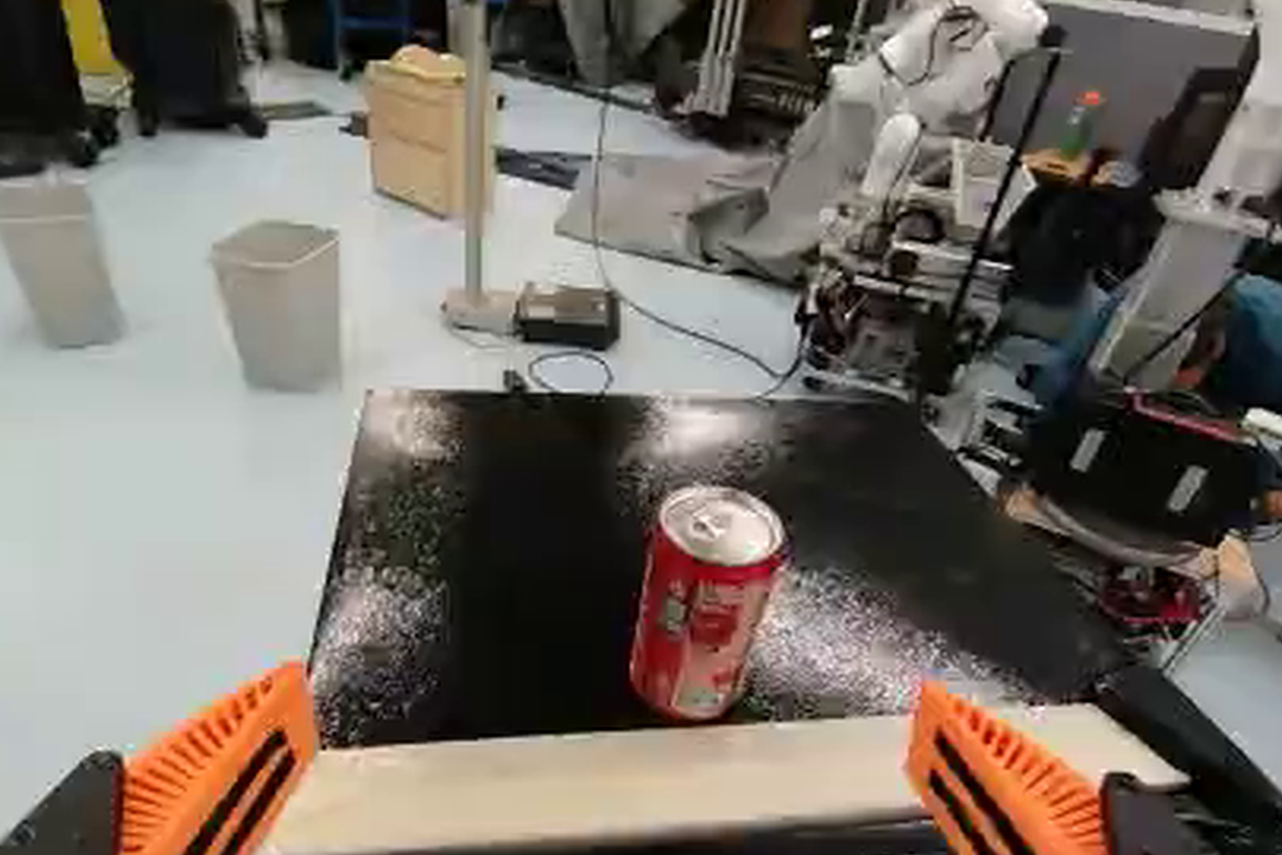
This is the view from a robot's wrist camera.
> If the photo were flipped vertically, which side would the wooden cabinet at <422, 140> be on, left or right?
left
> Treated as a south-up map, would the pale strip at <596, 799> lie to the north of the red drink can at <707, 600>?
yes
